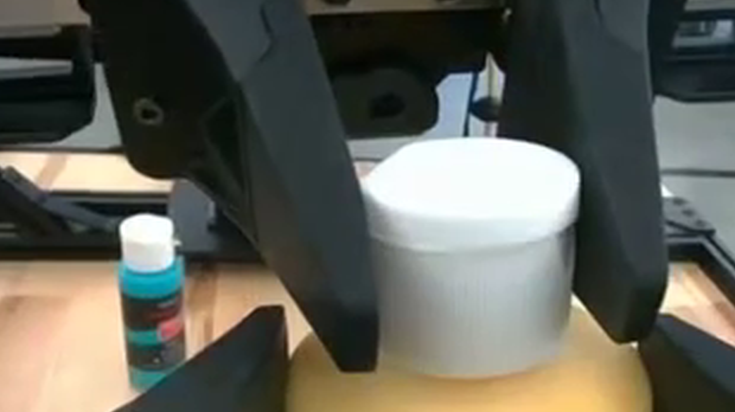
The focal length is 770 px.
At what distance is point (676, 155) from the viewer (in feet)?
10.58

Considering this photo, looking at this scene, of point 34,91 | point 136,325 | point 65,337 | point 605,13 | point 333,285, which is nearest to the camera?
point 333,285

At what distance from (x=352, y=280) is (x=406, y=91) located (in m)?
0.08

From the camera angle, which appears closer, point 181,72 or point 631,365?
point 631,365

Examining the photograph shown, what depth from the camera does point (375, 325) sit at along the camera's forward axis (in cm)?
8.4

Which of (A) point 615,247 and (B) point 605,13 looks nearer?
(A) point 615,247

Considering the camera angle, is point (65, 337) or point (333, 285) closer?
point (333, 285)

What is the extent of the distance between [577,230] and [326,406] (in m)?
0.04

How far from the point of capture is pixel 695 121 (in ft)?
11.81

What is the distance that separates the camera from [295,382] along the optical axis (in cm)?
9.5

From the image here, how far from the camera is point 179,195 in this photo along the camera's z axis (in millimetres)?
601

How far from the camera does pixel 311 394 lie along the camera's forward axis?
0.301 ft

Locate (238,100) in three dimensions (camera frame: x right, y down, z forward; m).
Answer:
(-0.016, -0.013, 0.100)

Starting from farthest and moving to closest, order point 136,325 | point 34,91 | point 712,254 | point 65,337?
point 712,254 → point 65,337 → point 136,325 → point 34,91

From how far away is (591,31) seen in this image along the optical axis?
0.11 m

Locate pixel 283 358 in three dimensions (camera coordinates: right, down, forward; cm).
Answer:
(-1.0, 1.8, 9.0)

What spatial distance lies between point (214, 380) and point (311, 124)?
0.110 feet

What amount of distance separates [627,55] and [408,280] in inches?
1.84

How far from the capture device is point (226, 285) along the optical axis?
1.783 ft

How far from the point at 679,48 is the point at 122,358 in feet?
1.28

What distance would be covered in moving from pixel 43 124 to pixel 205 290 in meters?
0.39

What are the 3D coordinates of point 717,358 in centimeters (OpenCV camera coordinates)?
(3.9, 1.7, 8.3)

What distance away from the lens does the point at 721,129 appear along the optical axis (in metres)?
3.56
